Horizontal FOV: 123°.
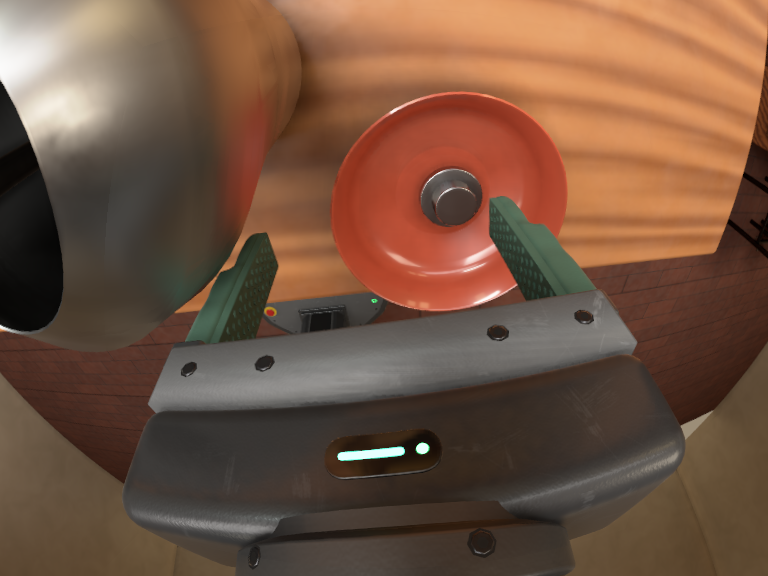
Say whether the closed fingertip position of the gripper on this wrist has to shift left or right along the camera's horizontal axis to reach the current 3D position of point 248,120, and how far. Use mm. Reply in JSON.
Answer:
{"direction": "left", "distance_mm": 37}

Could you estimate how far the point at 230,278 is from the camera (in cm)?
12.8

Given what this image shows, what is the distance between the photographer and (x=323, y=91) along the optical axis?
245mm

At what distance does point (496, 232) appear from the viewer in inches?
5.94

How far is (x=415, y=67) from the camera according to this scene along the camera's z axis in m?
0.238

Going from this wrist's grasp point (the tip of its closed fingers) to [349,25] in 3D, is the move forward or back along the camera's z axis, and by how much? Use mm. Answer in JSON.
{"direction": "forward", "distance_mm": 52}

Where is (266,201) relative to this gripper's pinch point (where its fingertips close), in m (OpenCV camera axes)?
(-0.103, -0.051, 0.139)

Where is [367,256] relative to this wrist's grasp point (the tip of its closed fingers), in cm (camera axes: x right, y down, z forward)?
(-1.2, -0.1, 14.5)

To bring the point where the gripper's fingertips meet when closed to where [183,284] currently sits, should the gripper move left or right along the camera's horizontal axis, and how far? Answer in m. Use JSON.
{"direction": "left", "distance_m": 0.059}

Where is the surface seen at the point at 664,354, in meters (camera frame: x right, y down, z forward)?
(2.268, 0.538, 2.227)

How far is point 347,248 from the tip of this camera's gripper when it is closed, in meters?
0.124

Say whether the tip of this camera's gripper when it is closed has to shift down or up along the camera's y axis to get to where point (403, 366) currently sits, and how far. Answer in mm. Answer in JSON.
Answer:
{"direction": "down", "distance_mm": 41}

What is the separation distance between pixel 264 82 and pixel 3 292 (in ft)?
0.534

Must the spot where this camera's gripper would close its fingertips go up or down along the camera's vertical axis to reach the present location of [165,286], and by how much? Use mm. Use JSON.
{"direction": "down", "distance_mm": 25}

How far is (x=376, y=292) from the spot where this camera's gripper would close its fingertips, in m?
0.144

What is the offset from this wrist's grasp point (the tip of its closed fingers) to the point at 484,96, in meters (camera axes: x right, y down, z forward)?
(0.068, -0.100, 0.043)

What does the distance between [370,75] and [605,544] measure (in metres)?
6.142

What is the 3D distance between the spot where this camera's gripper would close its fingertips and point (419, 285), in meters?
0.172

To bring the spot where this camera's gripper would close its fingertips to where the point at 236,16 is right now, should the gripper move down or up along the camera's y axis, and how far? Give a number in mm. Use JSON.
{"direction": "up", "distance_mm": 50}

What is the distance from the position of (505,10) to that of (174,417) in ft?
1.033
